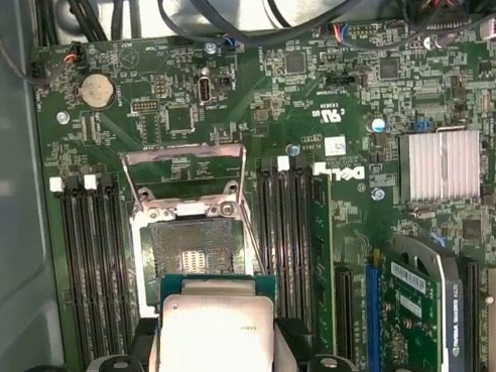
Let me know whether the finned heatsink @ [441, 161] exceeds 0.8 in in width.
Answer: Yes
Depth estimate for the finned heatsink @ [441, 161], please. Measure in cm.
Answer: 24.8 cm
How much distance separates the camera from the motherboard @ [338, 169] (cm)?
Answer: 25.7 cm
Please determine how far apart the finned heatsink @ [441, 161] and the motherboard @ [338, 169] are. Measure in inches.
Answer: 2.5 in
